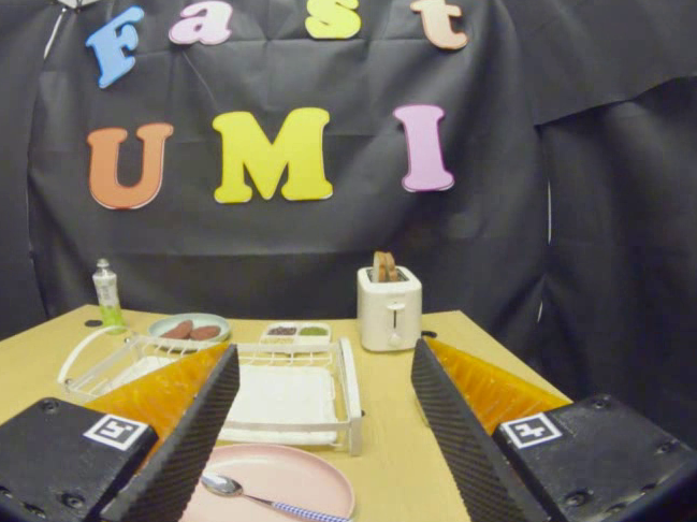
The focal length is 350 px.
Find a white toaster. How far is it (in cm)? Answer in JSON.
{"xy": [388, 301], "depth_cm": 66.6}
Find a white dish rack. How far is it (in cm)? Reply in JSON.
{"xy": [298, 403], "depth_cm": 46.1}
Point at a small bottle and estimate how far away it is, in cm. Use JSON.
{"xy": [106, 281], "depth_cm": 67.5}
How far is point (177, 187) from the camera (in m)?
0.959
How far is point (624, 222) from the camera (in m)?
0.635
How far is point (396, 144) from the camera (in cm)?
100.2
